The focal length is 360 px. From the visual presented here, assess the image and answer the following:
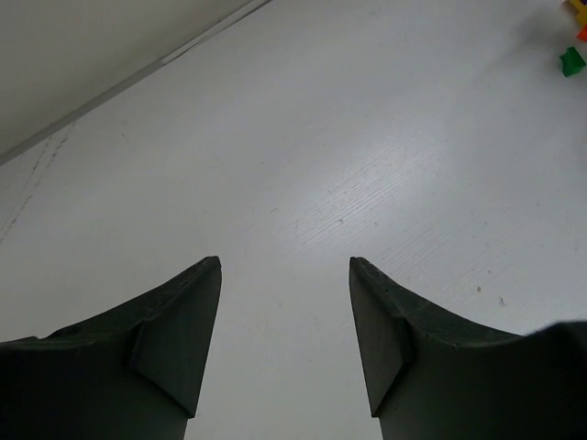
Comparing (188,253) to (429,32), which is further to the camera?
(429,32)

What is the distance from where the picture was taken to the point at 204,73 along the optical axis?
500 mm

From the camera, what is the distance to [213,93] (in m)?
0.490

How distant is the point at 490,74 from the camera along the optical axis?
18.79 inches

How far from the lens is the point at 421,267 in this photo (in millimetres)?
413

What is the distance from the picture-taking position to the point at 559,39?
487 millimetres

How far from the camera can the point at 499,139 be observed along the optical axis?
0.451m

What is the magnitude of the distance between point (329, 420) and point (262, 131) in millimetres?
351

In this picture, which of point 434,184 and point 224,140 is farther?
point 224,140

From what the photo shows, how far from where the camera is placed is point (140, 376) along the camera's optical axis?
7.6 cm

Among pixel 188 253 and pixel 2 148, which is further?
pixel 2 148

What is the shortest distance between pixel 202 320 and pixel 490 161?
0.436m

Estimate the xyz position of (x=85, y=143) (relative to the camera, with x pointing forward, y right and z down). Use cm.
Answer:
(48.0, -28.4, -11.0)

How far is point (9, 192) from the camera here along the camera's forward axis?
466 millimetres

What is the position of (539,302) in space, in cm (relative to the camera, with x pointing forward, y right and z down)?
(39.6, 27.2, 8.6)

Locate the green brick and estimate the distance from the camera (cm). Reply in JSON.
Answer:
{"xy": [572, 61], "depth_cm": 46.0}

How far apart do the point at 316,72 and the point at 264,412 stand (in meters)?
0.428

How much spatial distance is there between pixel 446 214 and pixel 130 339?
417 mm
